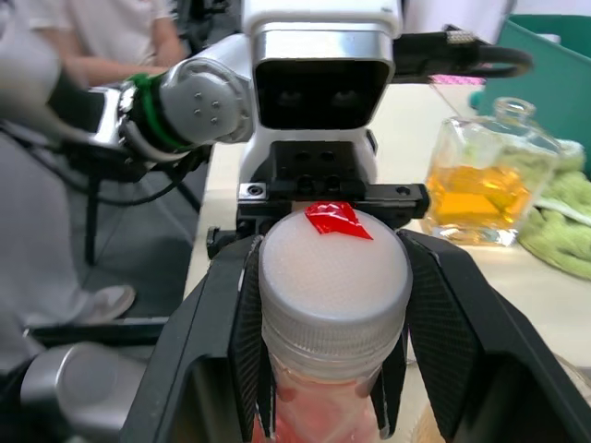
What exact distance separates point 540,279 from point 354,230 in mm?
337

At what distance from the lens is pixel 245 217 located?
13.7 centimetres

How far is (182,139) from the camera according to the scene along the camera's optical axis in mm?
258

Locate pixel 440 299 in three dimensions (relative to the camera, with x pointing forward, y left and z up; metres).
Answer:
(0.072, -0.028, -0.016)

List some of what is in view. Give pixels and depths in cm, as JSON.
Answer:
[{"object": "person", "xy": [121, 38], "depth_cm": 97.1}, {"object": "white cap", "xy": [334, 268], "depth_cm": 8.2}]

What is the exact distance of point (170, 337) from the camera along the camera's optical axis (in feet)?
0.20

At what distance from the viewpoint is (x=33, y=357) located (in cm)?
36.8

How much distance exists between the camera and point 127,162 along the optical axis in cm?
28.3

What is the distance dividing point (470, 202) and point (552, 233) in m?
0.09

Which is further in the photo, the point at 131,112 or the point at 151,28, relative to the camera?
the point at 151,28

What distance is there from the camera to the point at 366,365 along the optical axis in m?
0.08

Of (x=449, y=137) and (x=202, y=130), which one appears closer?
(x=202, y=130)

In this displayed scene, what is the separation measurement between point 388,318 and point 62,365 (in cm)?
38.8

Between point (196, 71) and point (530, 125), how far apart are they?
28.6 cm

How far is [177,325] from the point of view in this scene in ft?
0.20

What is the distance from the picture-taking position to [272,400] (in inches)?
4.13

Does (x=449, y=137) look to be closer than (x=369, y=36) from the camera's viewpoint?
No

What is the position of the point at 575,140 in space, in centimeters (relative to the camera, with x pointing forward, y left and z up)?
(40.7, -31.7, 8.9)
